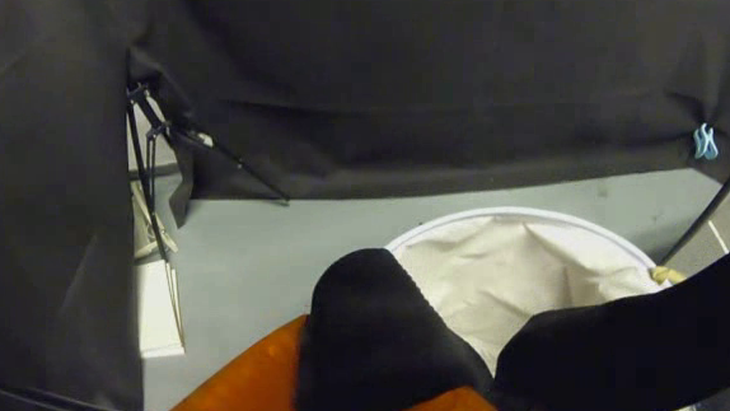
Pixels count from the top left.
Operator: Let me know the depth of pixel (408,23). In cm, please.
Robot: approximately 68.9 cm
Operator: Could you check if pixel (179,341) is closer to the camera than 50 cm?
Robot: no
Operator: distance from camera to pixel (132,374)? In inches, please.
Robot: approximately 28.6 in
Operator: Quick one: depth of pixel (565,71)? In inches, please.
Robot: approximately 29.4 in
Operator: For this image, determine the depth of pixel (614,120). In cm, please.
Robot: approximately 82.9 cm
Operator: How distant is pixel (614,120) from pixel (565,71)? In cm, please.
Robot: approximately 21.7 cm
